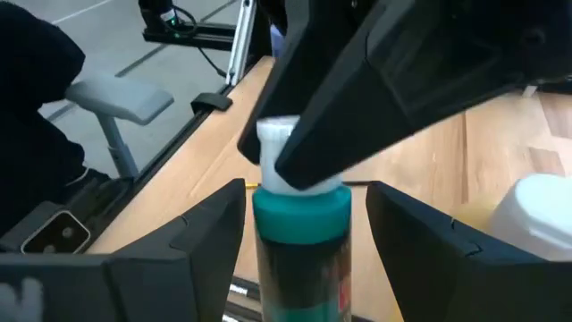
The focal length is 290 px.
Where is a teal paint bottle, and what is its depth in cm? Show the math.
Location: (302, 218)
Edges: (255, 219), (349, 219)
Size in the image = 349 - 255 = 94 px
Actual size ≈ 3.1 cm
Distance = focal length × actual size / size in the image = 290 × 3.1 / 94 = 9.6 cm
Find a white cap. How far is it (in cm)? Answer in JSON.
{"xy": [274, 128], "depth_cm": 8.8}
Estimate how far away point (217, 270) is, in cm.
7.6
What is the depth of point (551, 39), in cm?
6.8
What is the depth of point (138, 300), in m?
0.042
